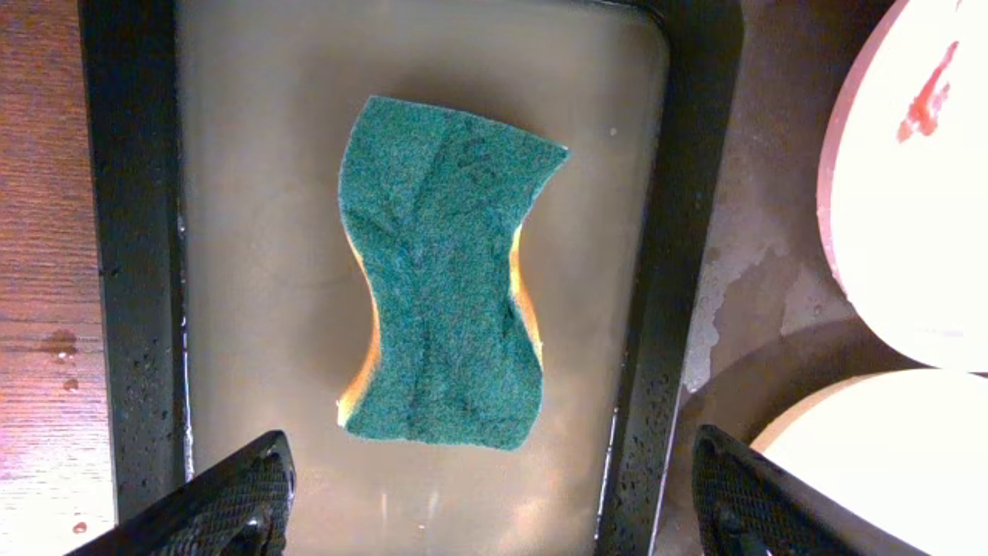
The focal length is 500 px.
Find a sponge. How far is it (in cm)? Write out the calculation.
Pixel: (448, 172)
Endpoints: (423, 441), (459, 111)
Span in the image = √((459 − 423)² + (441 − 111)²) = 332 px
Real span ≈ 11.3 cm
Distance = focal length × real span / span in the image = 500 × 11.3 / 332 = 17.0 cm
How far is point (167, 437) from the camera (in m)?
0.18
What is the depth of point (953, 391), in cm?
23.3
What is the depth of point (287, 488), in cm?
9.5
